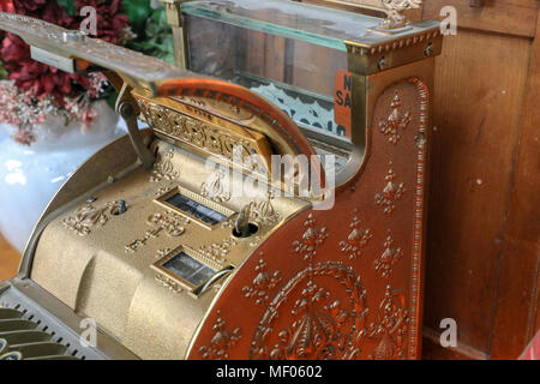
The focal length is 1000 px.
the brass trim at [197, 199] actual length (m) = 0.09
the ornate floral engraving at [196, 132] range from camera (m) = 1.10
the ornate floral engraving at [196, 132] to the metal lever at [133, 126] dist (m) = 0.10
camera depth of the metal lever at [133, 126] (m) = 1.17
